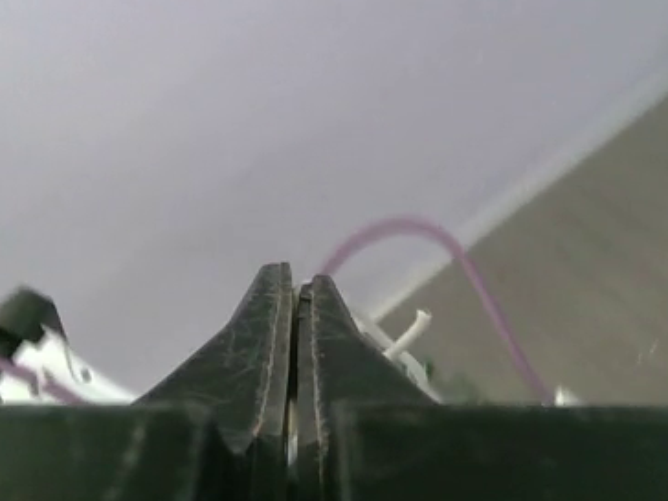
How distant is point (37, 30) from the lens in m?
0.620

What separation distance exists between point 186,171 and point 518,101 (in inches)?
15.98

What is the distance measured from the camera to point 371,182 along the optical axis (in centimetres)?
84.4

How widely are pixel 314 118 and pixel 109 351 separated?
35.7 centimetres

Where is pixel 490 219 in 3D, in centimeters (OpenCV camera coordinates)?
(18.8, -3.9, 87.3)

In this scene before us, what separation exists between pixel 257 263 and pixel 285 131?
0.166 meters

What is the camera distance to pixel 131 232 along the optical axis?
0.760 metres

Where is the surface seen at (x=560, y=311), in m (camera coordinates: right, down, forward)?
(0.230, 0.061, 0.744)

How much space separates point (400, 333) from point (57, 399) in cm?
45.8

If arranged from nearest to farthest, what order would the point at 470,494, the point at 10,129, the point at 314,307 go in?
1. the point at 470,494
2. the point at 314,307
3. the point at 10,129

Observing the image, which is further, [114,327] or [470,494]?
[114,327]

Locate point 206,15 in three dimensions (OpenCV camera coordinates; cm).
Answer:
(-12.2, -22.5, 66.9)

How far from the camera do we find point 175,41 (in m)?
0.671

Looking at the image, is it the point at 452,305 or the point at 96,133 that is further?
the point at 452,305

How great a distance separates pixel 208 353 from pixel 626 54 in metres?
0.913

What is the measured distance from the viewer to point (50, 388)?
44.5 centimetres

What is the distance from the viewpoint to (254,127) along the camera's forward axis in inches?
29.55

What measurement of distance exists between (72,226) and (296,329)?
2.224 ft

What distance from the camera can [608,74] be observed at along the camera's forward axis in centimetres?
89.4

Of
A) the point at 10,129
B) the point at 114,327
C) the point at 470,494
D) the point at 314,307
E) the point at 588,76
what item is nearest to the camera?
the point at 470,494

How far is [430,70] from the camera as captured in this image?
794 mm

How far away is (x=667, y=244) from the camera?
73.1 centimetres

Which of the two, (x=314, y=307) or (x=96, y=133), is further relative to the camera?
(x=96, y=133)
